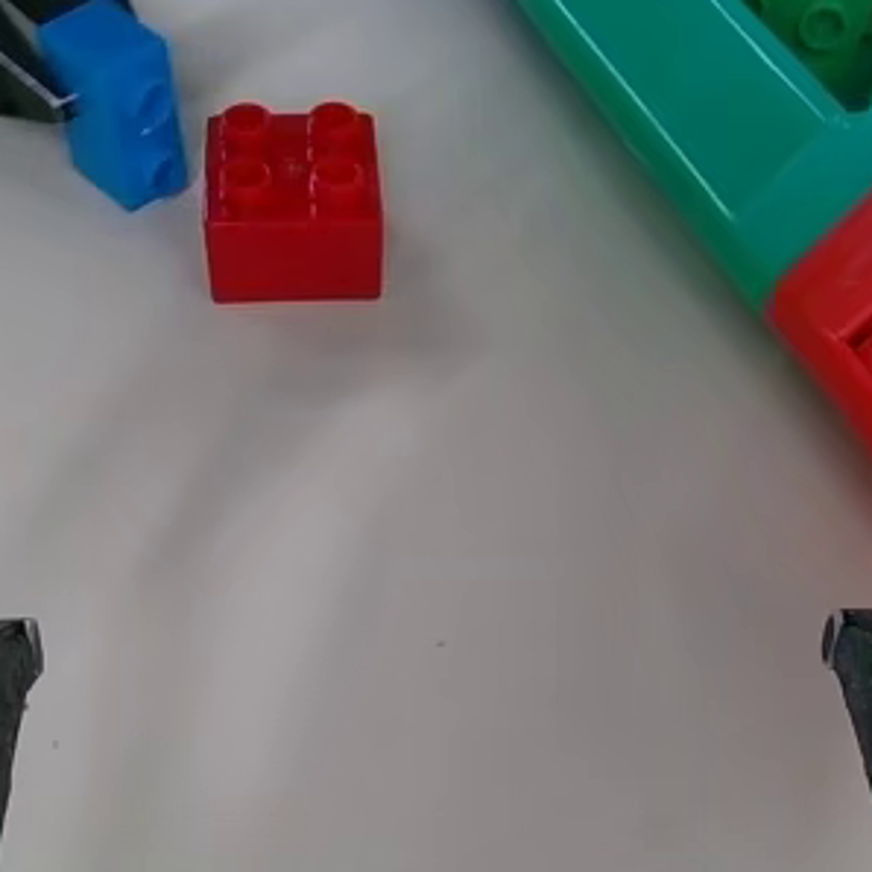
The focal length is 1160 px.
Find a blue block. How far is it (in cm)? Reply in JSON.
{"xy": [112, 62], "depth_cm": 20.2}
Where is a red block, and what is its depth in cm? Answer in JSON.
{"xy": [294, 179], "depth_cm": 20.7}
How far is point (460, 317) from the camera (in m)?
0.217
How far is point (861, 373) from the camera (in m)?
0.171
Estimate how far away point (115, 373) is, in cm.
20.7
